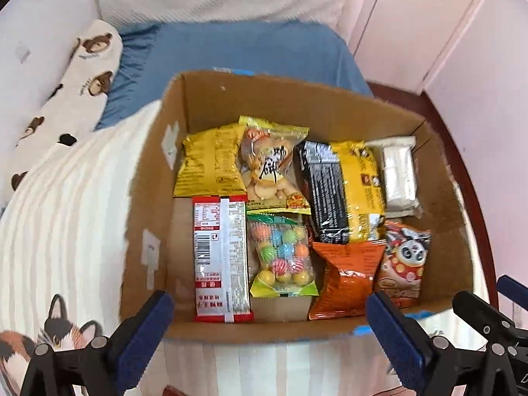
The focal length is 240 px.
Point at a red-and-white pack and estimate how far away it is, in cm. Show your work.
Location: (220, 258)
Endpoints: (194, 262), (247, 259)
Span in pixels = √((247 − 194)² + (262 − 259)²) = 53 px
Real span ≈ 5.3 cm
Depth = focal length × real span ÷ span in pixels = 240 × 5.3 ÷ 53 = 24.0 cm
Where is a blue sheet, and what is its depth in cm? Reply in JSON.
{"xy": [247, 52], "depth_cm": 86.4}
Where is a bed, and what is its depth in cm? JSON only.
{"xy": [74, 231], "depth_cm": 22.0}
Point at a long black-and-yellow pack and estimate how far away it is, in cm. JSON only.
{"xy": [340, 188], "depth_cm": 26.5}
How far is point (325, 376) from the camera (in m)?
0.234
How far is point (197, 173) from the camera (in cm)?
24.5
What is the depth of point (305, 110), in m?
0.254
